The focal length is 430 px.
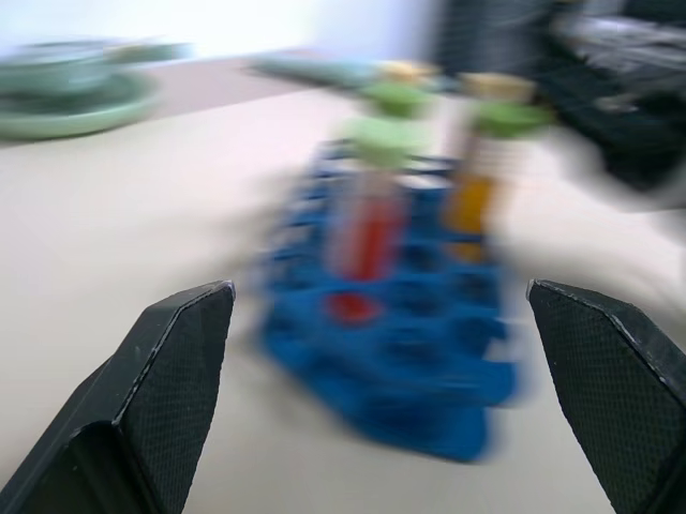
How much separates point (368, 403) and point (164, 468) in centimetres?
14.3

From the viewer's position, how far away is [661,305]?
0.987ft

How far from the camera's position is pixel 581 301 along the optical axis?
7.9 cm

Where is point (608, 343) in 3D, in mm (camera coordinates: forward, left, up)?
(72, -46, -14)

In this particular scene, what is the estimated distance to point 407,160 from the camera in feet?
0.643

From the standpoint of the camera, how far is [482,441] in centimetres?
19.1

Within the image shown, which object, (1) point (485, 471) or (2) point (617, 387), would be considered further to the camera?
(1) point (485, 471)

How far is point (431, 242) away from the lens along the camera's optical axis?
0.263 metres

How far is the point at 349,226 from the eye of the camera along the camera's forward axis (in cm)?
21.2

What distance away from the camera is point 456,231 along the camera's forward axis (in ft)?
0.916

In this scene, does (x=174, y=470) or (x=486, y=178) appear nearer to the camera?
(x=174, y=470)

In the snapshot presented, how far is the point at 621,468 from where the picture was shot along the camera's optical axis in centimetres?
6.8

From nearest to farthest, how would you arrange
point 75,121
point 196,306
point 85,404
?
point 85,404, point 196,306, point 75,121

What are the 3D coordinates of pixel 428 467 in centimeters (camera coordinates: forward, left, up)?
(18.2, -3.8, -8.9)

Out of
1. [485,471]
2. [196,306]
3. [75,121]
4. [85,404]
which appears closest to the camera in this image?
[85,404]

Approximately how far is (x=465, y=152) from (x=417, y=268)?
0.081m

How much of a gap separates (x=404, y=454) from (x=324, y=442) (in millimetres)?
36

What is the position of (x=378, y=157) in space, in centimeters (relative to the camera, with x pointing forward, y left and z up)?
(19.0, -1.7, 4.8)

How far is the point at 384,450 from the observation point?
18.5 cm

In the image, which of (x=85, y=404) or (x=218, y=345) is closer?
(x=85, y=404)
